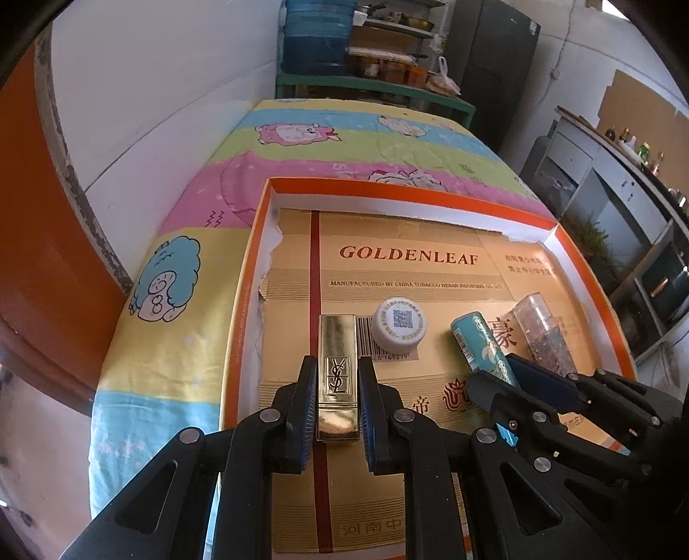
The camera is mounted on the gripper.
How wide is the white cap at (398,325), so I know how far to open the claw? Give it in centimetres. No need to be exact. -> 3cm
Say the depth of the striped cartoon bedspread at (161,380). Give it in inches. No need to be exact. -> It's about 5in away.
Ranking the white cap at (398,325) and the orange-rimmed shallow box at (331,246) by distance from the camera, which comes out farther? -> The orange-rimmed shallow box is more distant.
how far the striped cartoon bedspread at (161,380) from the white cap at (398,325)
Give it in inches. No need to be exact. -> Around 5in.
